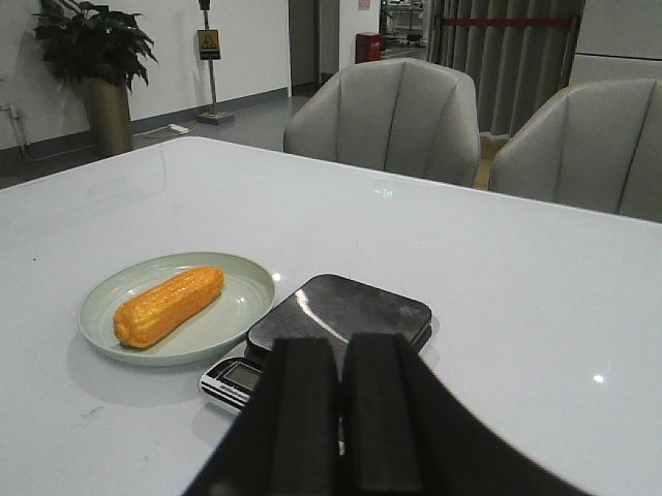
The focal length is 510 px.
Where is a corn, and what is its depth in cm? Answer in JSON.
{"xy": [150, 315], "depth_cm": 48.1}
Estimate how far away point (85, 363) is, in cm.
47.9
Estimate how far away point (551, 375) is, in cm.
46.4
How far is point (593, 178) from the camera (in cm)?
104.8
